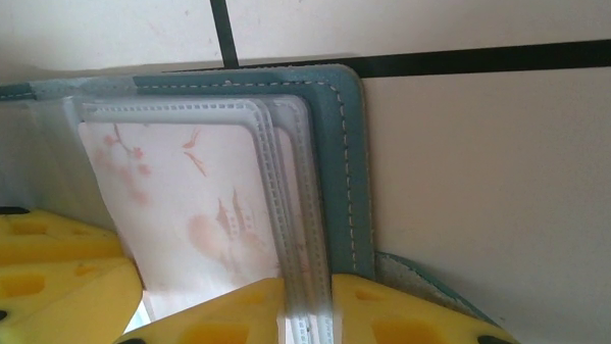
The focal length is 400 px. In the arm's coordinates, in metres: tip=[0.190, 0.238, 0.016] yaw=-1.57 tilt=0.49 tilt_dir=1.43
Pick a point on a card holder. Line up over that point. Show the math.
Card holder: at (344, 164)
Where the gripper would land: (309, 297)
Gap right in the image ≈ 0.007 m
Gap up in the image ≈ 0.033 m
Image right, in the arm's axes = (cos(yaw), sin(yaw)) = (cos(-1.57), sin(-1.57)) = (0.001, -1.000)
Image up, in the arm's axes = (-sin(yaw), cos(yaw)) = (1.000, 0.001)
Move = gap right × image right + gap up × image up = 0.007 × (0.001, -1.000) + 0.033 × (1.000, 0.001) = (0.033, -0.007) m
New position = tip + move = (0.190, 0.238) + (0.033, -0.007) = (0.223, 0.231) m
Length of the move = √(0.033² + (-0.007)²) = 0.034 m
Lined up already (within 0.02 m)? 0.034 ≥ 0.02, so no
